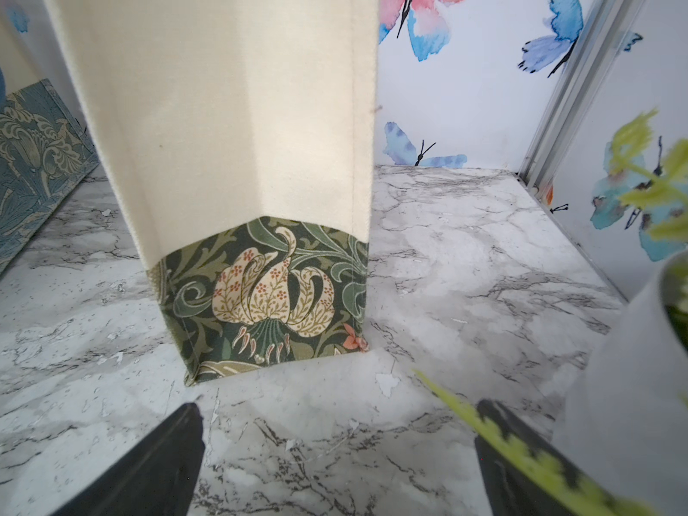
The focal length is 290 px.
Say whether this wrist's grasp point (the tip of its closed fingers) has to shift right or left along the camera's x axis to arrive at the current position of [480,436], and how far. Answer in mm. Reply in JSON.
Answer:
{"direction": "right", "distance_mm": 48}

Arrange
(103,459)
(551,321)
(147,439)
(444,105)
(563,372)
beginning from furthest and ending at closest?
(444,105)
(551,321)
(563,372)
(103,459)
(147,439)

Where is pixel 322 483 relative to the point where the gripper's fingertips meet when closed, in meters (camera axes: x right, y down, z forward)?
(-0.009, 0.064, 0.060)

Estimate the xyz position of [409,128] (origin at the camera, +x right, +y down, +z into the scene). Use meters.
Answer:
(0.095, -0.176, 0.424)

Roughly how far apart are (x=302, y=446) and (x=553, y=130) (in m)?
0.478

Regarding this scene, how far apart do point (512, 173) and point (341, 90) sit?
16.47 inches

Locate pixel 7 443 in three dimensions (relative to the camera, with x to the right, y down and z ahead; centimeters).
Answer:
(-19.1, 9.8, 15.6)

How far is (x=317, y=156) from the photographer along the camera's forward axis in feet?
0.440

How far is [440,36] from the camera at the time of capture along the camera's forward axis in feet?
1.181

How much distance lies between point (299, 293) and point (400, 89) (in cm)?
32.8

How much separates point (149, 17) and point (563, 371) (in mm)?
293

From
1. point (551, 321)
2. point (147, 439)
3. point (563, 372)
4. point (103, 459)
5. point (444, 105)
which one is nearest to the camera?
point (147, 439)

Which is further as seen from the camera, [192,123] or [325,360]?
[325,360]

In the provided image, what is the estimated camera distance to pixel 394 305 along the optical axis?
24.5 centimetres

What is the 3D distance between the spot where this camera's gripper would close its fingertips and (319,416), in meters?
0.095

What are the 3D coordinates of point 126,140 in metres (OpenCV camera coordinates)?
(-0.079, -0.040, 0.102)

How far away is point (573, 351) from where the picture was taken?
225 mm

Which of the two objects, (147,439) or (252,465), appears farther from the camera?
(252,465)

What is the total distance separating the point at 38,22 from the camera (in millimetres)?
360

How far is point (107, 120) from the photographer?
0.094m

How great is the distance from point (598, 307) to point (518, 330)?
0.281 ft

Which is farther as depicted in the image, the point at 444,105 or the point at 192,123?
the point at 444,105

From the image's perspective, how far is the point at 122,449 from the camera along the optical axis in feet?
0.521

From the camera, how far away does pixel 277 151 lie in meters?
0.140

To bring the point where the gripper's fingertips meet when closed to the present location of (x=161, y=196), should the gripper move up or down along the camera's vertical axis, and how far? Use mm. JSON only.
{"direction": "up", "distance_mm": 75}

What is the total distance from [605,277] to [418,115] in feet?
0.925

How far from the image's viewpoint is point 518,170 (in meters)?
0.450
